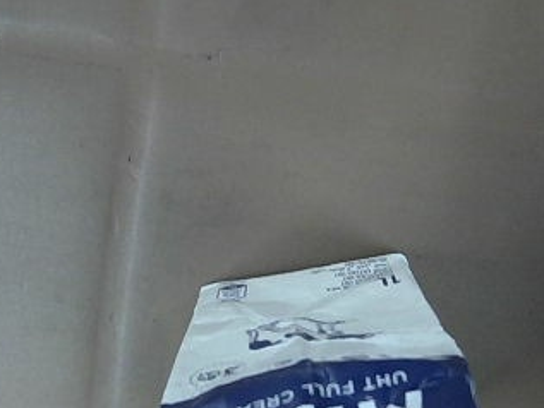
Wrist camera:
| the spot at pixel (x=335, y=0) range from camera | 27.4 cm |
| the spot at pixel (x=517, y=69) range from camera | 27.7 cm |
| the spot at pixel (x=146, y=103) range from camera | 27.9 cm |
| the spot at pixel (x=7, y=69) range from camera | 27.7 cm |
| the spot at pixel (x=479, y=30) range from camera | 27.5 cm |
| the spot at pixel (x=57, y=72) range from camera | 27.7 cm |
